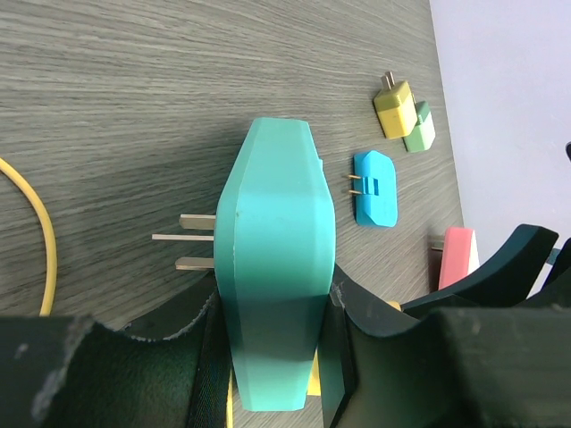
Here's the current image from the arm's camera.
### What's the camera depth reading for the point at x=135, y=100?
15.4 cm.

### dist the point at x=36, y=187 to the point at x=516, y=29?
63.9 cm.

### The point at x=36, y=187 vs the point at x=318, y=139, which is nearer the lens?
The point at x=36, y=187.

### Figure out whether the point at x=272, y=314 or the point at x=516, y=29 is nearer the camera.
The point at x=272, y=314.

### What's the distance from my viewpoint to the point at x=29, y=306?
11.7 cm.

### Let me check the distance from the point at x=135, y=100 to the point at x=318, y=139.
14.2 cm.

